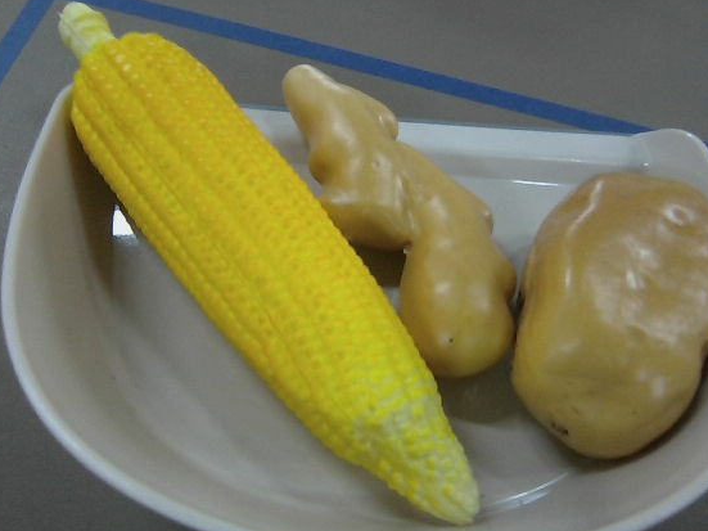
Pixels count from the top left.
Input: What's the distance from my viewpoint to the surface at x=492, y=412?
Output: approx. 20.0 cm
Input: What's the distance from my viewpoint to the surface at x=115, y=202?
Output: approx. 22.0 cm
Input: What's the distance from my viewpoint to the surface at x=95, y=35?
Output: approx. 20.3 cm
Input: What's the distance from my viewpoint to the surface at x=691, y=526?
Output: approx. 19.1 cm
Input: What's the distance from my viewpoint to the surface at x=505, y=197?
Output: approx. 23.6 cm
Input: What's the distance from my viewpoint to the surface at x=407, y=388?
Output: approx. 16.2 cm
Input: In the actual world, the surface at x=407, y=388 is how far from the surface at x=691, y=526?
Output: approx. 11.2 cm
